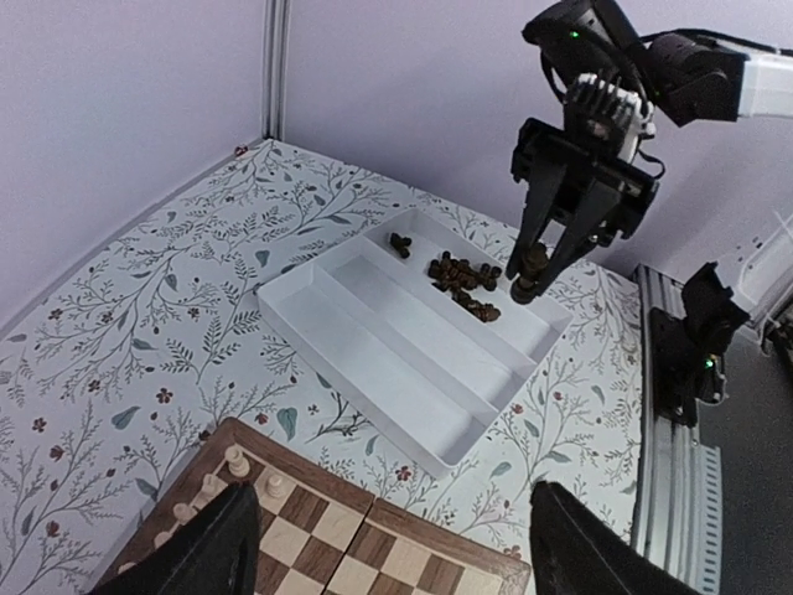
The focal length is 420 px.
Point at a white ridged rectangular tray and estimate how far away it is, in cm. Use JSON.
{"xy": [430, 372], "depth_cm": 41.9}
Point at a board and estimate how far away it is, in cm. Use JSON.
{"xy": [335, 539], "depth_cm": 27.8}
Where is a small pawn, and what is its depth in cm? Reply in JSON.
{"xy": [238, 464], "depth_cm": 28.8}
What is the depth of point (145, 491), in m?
0.291
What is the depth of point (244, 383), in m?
0.387
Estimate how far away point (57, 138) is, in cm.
36.3
